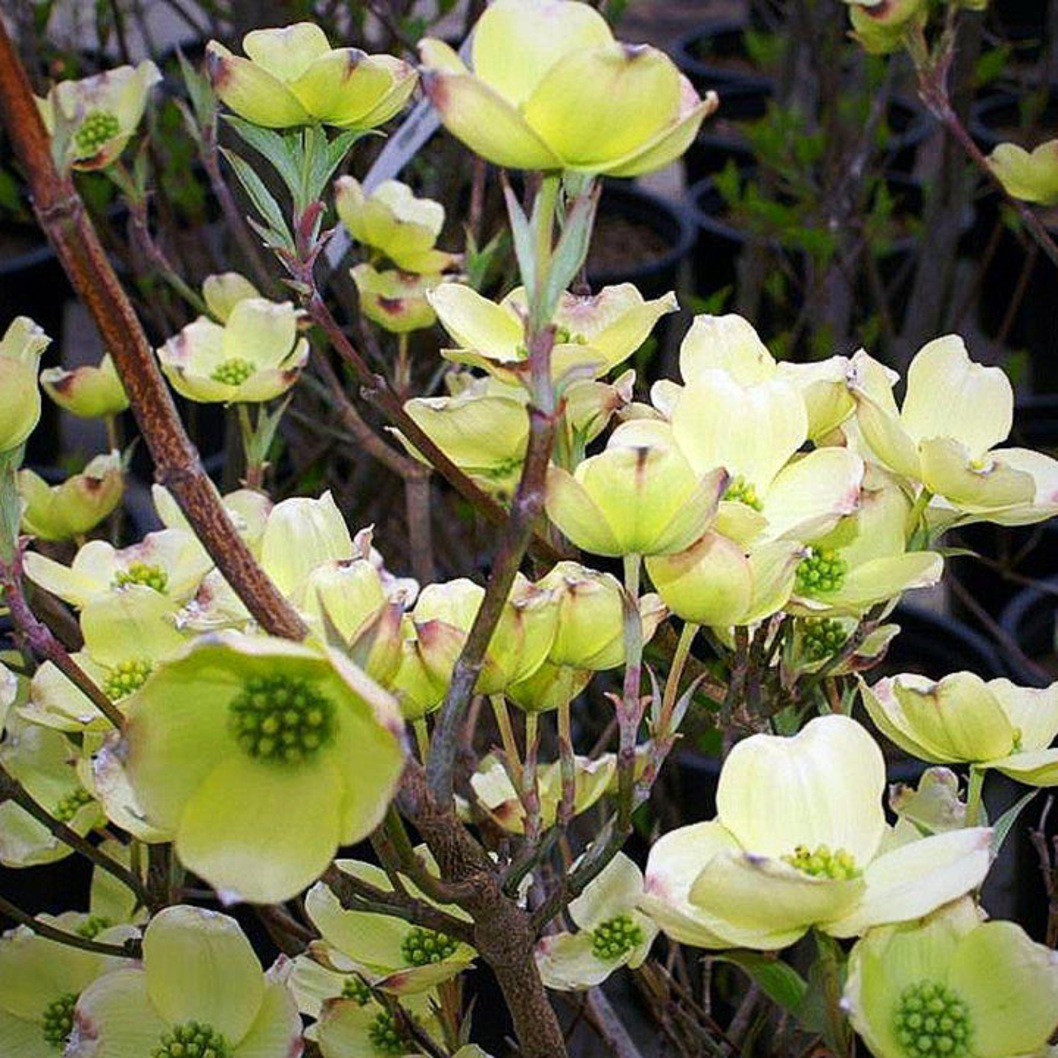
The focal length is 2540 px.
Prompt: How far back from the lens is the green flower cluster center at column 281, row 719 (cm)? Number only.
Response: 47.0

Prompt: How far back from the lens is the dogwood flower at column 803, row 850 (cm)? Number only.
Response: 50.3

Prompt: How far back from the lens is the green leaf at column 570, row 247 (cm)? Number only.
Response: 45.5

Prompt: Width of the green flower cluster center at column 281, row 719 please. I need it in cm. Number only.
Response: 2.0

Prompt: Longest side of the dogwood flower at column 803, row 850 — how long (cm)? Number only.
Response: 6.7

